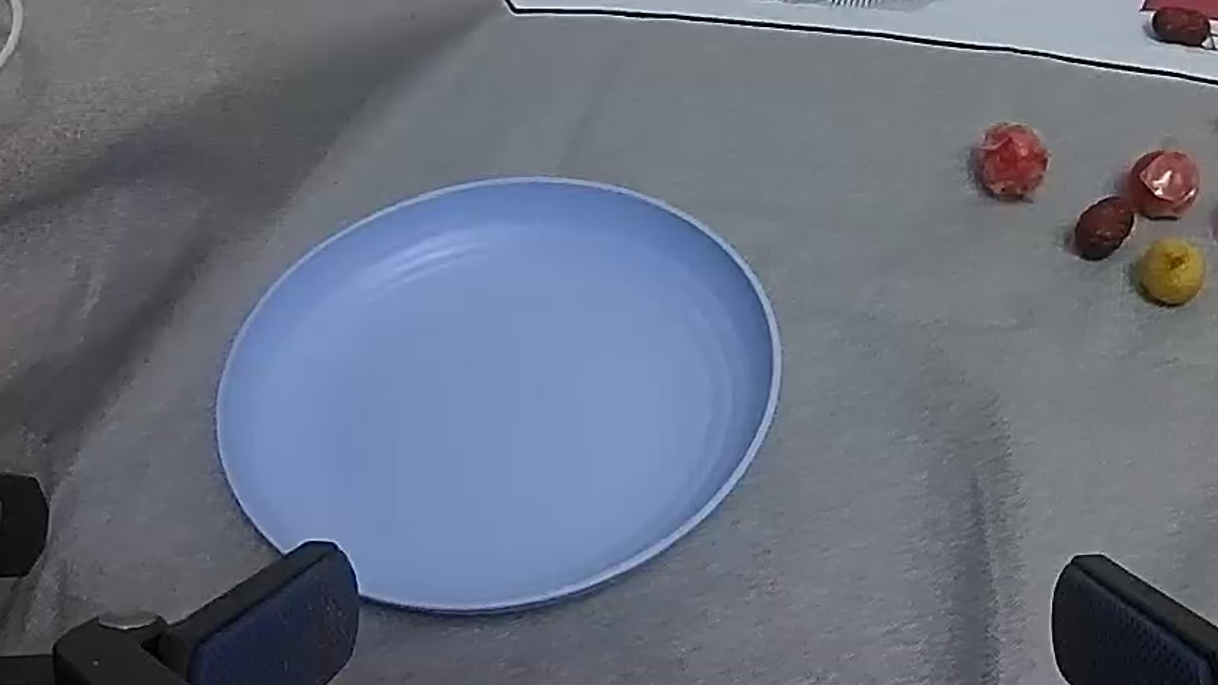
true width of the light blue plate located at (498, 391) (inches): 7.8
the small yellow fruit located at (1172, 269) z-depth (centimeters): 40.3
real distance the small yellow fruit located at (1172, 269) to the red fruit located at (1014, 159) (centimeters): 9.0
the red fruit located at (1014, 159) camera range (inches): 18.0
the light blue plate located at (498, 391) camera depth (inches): 15.0
